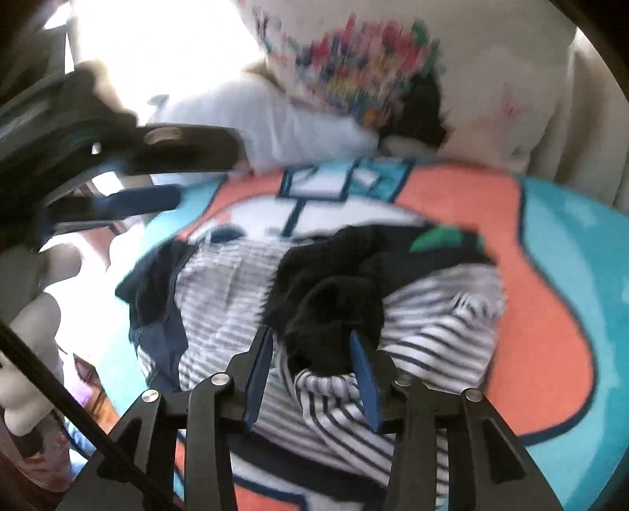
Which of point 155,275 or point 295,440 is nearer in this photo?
point 295,440

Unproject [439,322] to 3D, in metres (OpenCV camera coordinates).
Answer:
(0.058, 0.024, 0.097)

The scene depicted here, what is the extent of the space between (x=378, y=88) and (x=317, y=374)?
225 millimetres

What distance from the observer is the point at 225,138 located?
0.080 metres

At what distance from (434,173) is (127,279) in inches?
13.22

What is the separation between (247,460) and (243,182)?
34.8cm

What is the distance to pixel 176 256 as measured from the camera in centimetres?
20.2

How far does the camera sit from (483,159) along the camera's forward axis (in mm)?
186

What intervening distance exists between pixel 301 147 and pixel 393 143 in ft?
0.364

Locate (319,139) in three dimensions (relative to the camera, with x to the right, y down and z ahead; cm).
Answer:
(0.9, -15.7, 26.0)

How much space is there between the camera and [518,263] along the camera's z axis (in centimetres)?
12.9

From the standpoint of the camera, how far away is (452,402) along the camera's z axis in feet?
0.206

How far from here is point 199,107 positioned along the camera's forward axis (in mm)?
242

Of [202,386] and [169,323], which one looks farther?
[169,323]

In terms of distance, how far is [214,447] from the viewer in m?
0.045

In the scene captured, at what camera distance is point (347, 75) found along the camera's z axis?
0.539ft

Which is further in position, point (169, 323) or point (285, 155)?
point (285, 155)

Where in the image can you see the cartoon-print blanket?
(550,315)
